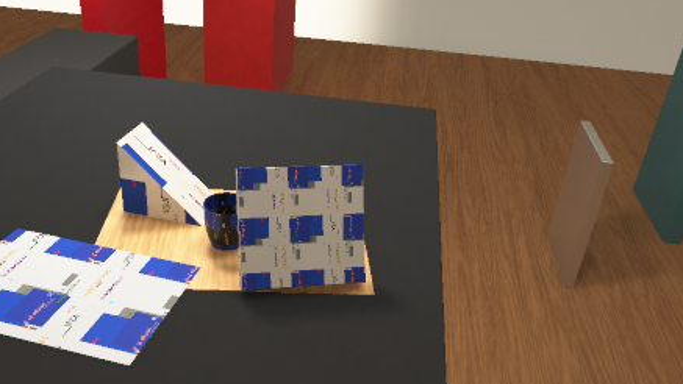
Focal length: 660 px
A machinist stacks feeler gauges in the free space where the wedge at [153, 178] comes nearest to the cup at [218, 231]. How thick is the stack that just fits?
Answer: 3 centimetres
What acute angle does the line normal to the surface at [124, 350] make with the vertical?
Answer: 0 deg
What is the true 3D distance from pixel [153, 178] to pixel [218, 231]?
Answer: 15 centimetres
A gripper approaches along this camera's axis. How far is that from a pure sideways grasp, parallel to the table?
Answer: 28 deg
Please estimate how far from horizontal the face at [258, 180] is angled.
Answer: 63 deg
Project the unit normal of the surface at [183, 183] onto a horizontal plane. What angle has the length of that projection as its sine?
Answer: 42 deg
